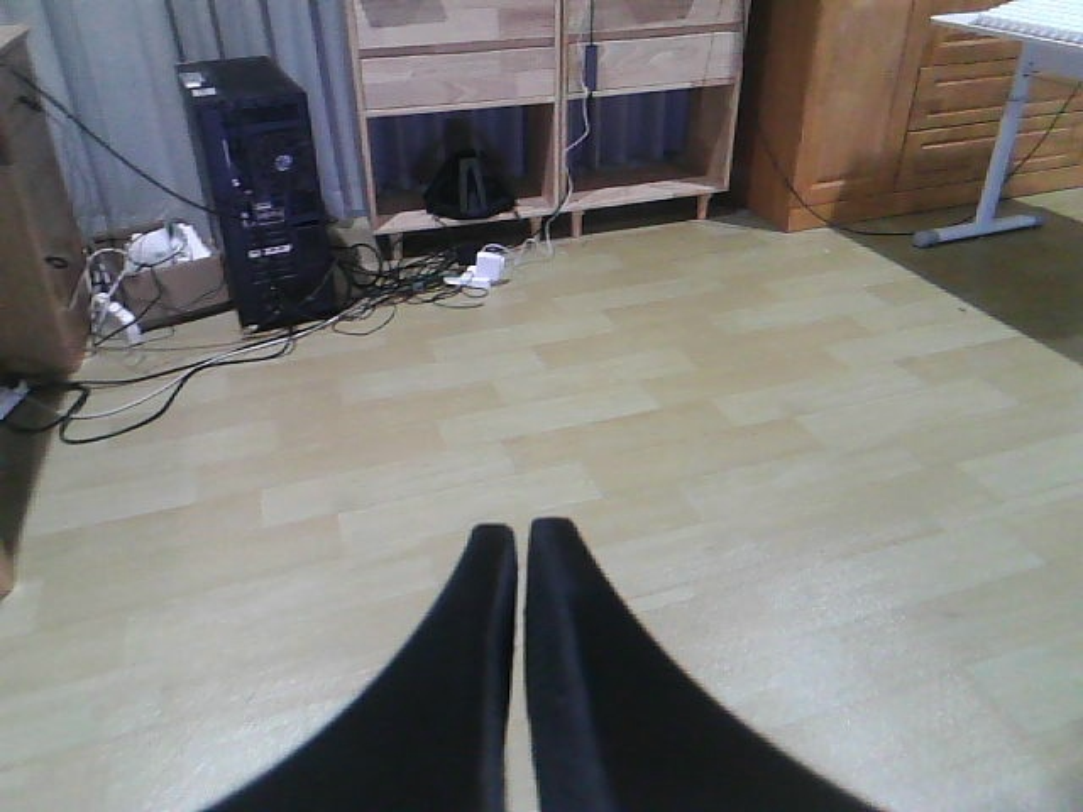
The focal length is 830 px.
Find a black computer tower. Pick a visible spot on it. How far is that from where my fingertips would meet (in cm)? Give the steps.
Where the fingertips would meet: pixel (523, 578), depth ~ 12.0 cm
Black computer tower: pixel (246, 109), depth ~ 190.5 cm
Forward = object depth - fingertip depth = 190.5 - 12.0 = 178.5 cm
Right of the fingertips ~ -62.3 cm
Down from the fingertips ~ -62.3 cm
Straight-line distance = sqrt(forward**2 + right**2 + down**2) = sqrt(178.5**2 + (-62.3)**2 + (-62.3)**2) = 199.1 cm
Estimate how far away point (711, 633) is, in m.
1.269
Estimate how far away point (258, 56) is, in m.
2.527
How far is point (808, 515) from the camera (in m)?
1.503
